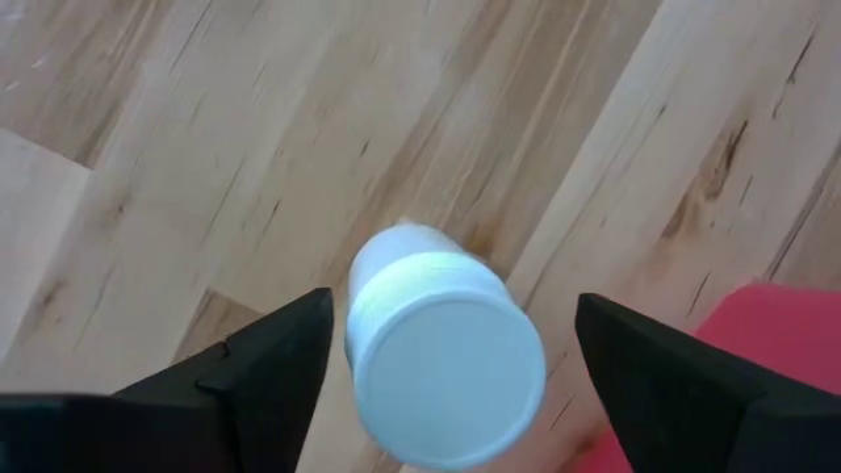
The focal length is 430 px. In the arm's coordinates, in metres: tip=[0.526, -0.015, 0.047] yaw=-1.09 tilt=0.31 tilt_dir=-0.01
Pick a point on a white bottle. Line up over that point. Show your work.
White bottle: at (444, 358)
Where the gripper would land: (462, 315)
Gap right in the picture ≈ -0.011 m
Gap up in the picture ≈ 0.001 m
Picture right, in the arm's axes = (cos(yaw), sin(yaw)) = (cos(-1.09), sin(-1.09)) = (0.462, -0.887)
Picture up, in the arm's axes = (-sin(yaw), cos(yaw)) = (0.887, 0.462)
Move = gap right × picture right + gap up × picture up = -0.011 × (0.462, -0.887) + 0.001 × (0.887, 0.462) = (-0.004, 0.010) m
New position = tip + move = (0.526, -0.015) + (-0.004, 0.010) = (0.522, -0.005) m
Distance to move = √((-0.004)² + 0.010²) = 0.011 m
Lined up before the move (within 0.02 m)? 0.011 < 0.02, so yes
